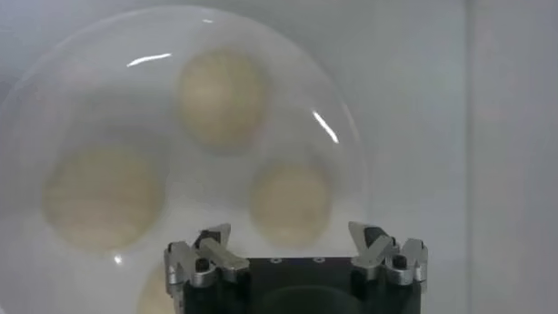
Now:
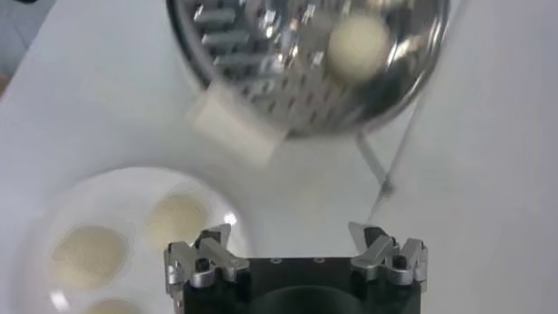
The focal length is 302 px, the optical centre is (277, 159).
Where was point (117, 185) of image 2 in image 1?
[104, 61]
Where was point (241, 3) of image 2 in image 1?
out of view
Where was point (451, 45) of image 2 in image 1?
out of view
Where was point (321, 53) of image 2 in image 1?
out of view
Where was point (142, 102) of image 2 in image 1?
out of view
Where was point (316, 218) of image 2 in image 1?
[399, 46]
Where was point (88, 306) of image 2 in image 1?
[147, 269]
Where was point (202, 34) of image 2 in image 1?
out of view
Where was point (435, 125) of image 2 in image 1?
out of view
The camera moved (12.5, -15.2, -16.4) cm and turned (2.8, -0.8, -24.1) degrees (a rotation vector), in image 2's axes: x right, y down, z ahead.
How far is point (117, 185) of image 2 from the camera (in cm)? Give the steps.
Match in image 1: (104, 61)
Lens distortion: small
With the camera's turn undone = (104, 61) rotated by (-2.8, 0.8, 24.1) degrees = (163, 18)
Shift in y = 18 - 185 = -167 px
Pixels from centre = 18 - 159 = -141 px
Depth = (focal length * move down - pixels from centre * move ahead) / shift = (302 * (-15.2) - (-141) * (-16.4)) / (-167) = (-4590.4 - 2312.4) / (-167) = -6902.8 / (-167) = 41.3 cm
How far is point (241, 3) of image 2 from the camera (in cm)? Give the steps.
Match in image 1: out of view, so can't triangulate
Estimated depth ≈ 31.9 cm
